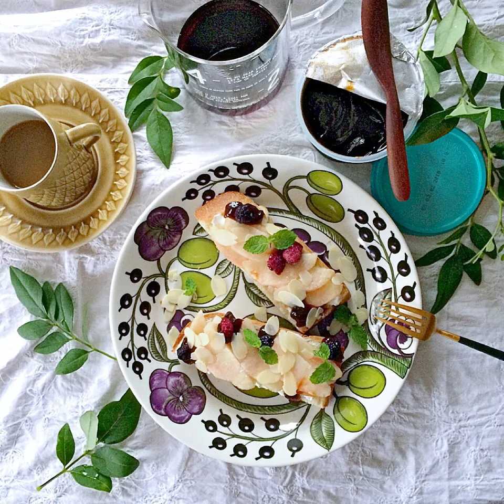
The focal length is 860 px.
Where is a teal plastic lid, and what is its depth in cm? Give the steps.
Position in the image: (435, 185)
Edge pixels: (389, 214), (481, 154)
Apparent size = √((481 − 389)² + (214 − 154)²) = 110 px
Actual size ≈ 9.4 cm
Distance from the camera = focal length × actual size / apparent size = 860 × 9.4 / 110 = 73.5 cm
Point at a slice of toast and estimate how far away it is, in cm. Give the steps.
Position in the image: (251, 362)
Edge pixels: (179, 335), (333, 382)
Apparent size = √((333 − 179)² + (382 − 335)²) = 161 px
Actual size ≈ 13.2 cm
Distance from the camera = focal length × actual size / apparent size = 860 × 13.2 / 161 = 70.5 cm
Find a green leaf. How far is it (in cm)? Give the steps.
Position in the image: (160, 136)
Edge pixels: (154, 110), (167, 167)
Apparent size = √((167 − 154)² + (167 − 110)²) = 58 px
Actual size ≈ 5.0 cm
Distance from the camera = focal length × actual size / apparent size = 860 × 5.0 / 58 = 74.1 cm
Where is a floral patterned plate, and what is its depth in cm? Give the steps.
Position in the image: (200, 260)
Edge pixels: (200, 451), (322, 167)
Apparent size = √((322 − 200)² + (451 − 167)²) = 309 px
Actual size ≈ 25.7 cm
Distance from the camera = focal length × actual size / apparent size = 860 × 25.7 / 309 = 71.5 cm
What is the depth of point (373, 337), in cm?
71.2
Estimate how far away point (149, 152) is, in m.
0.746
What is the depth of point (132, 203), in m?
0.745
